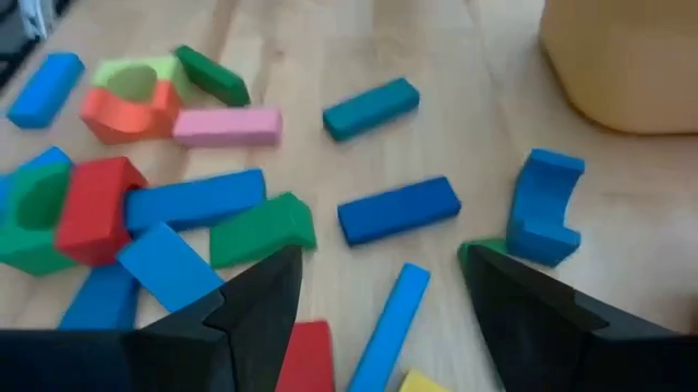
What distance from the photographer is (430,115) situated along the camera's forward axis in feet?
0.890

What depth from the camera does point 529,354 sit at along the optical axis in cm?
7.4

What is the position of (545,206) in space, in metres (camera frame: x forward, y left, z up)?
(0.213, -0.117, -0.006)

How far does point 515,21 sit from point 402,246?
0.864 ft

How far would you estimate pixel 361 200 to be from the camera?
0.712ft

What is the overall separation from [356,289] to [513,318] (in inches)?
5.01

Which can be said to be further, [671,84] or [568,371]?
[671,84]

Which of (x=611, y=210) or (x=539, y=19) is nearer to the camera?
(x=611, y=210)

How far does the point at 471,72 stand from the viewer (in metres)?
0.297

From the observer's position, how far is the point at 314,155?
10.00 inches

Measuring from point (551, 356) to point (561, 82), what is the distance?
273 millimetres

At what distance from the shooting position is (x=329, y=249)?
21.3 centimetres

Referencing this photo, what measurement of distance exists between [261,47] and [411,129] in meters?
0.167

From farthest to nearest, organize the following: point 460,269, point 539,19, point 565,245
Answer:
point 539,19
point 460,269
point 565,245

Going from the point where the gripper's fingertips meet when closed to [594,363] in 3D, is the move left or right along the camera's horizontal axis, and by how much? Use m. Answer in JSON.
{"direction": "right", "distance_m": 0.029}

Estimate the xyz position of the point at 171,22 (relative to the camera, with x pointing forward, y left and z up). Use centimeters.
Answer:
(35.6, 18.3, 17.6)

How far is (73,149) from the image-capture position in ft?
0.870

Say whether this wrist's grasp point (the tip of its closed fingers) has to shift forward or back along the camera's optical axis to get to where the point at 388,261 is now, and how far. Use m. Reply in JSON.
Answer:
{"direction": "forward", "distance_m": 0.099}

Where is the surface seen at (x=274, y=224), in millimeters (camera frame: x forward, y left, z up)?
(204, 45, -17)

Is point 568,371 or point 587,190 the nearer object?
point 568,371

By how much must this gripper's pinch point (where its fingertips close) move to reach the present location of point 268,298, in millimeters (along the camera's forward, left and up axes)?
(-33, 28, -4)

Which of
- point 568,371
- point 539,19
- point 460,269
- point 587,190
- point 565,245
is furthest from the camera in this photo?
point 539,19

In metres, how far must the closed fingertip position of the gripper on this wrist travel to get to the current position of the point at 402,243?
0.107

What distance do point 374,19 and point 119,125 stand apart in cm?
24.4

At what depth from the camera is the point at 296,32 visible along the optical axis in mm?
338

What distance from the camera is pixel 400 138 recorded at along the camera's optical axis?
0.852 feet
